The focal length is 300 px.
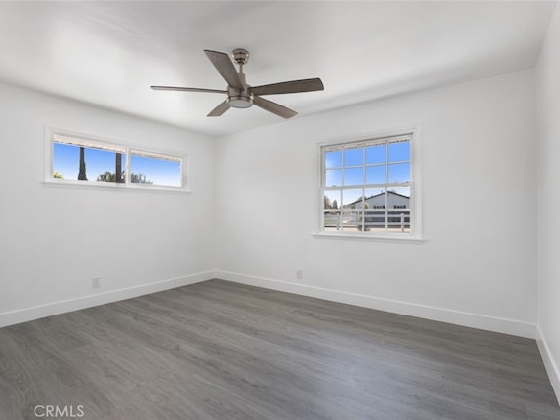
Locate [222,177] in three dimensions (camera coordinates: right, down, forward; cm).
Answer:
(-108, -60, 562)

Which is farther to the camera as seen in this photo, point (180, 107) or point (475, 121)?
point (180, 107)

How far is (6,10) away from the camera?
207cm

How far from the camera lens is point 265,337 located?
119 inches

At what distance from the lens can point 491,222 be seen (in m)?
3.25

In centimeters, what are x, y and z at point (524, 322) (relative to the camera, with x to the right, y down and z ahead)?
(240, 111, 310)

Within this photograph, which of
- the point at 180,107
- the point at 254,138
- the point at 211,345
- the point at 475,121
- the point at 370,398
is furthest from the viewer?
the point at 254,138

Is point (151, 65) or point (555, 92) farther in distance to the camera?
point (151, 65)

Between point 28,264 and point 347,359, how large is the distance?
142 inches

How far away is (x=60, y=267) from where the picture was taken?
143 inches

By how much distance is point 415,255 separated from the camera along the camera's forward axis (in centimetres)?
367

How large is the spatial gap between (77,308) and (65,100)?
261 cm

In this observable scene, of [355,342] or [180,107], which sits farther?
[180,107]

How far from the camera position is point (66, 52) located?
2.61m

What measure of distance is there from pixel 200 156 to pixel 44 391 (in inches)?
160

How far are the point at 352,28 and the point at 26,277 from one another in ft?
13.8

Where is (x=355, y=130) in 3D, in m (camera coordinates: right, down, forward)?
(1.01, -1.07, 4.13)

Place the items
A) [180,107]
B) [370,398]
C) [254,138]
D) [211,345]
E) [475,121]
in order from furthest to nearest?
[254,138]
[180,107]
[475,121]
[211,345]
[370,398]

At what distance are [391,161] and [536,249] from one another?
1.71m

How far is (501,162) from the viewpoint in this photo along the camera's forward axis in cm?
320

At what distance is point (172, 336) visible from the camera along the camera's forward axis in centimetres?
300

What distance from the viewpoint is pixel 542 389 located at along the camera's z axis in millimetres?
2209

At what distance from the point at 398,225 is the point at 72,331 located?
152 inches
